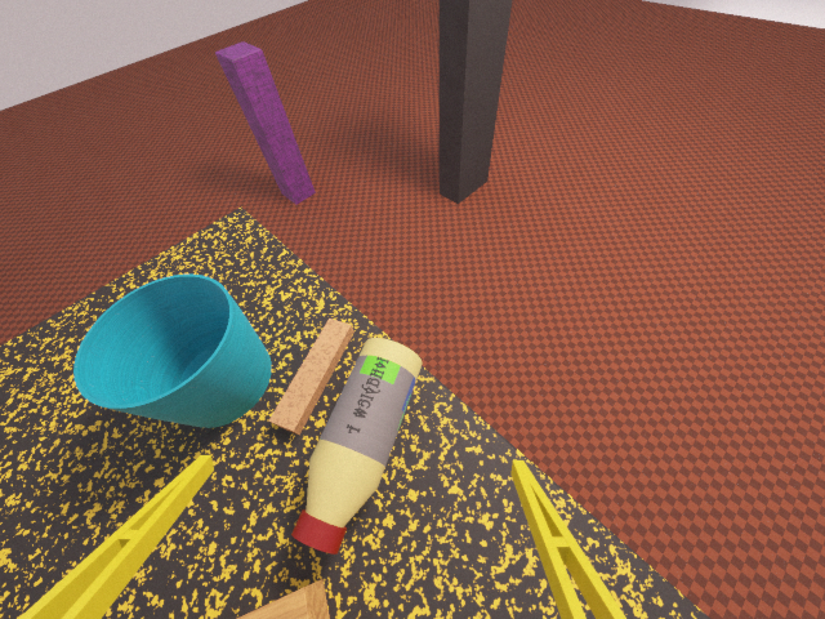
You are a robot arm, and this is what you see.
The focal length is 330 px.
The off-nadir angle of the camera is 34°.
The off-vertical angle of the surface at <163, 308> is 6°.
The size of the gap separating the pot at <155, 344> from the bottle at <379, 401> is 71 mm.
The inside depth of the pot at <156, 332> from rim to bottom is 81 mm.
